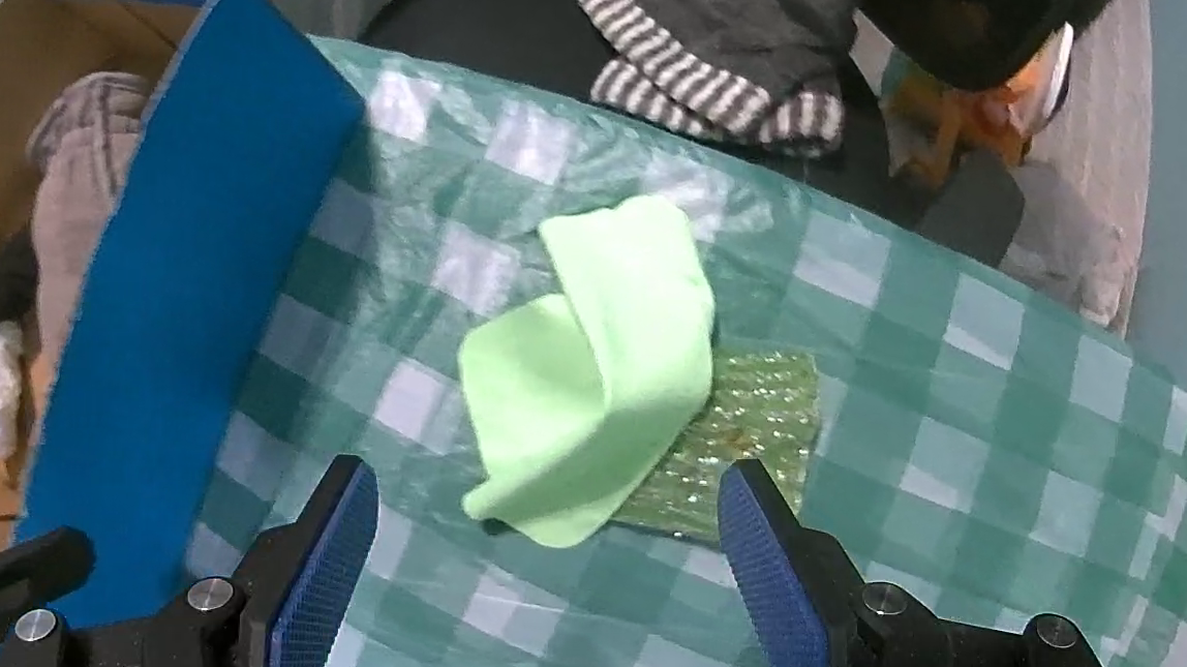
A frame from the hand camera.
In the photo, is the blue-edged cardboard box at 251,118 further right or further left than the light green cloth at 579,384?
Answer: left
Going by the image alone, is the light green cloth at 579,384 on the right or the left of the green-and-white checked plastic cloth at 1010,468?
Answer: left
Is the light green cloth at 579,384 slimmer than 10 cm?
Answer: yep
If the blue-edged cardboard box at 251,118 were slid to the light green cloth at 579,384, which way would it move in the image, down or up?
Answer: down
